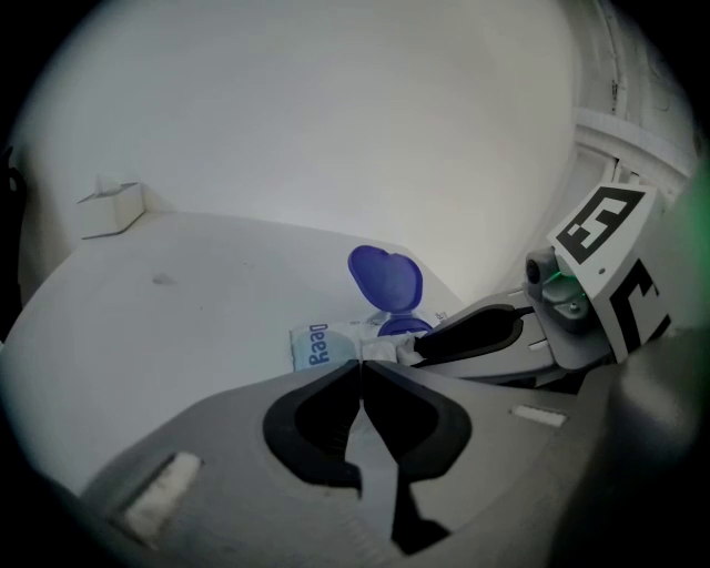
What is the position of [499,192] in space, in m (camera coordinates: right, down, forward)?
(0.585, -0.361, 0.506)

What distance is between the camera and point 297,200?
347 millimetres

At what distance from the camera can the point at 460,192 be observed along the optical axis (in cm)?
46.1

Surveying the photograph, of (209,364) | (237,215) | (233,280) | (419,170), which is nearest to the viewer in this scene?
(209,364)

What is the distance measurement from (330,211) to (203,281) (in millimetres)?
310

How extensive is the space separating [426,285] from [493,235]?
653 mm

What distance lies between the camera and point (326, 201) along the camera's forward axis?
369mm

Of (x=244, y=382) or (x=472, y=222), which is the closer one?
(x=244, y=382)

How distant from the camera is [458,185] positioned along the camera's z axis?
1.448 ft

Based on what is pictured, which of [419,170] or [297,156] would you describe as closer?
[297,156]

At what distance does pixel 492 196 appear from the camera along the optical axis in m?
0.509

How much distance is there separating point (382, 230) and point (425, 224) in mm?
158

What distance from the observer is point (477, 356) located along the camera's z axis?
8.8 cm

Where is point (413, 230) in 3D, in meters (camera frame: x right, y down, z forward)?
(0.183, -0.163, 0.504)

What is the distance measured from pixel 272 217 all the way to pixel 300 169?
12.6cm

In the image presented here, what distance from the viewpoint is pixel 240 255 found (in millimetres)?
222

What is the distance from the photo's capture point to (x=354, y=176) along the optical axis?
351 millimetres
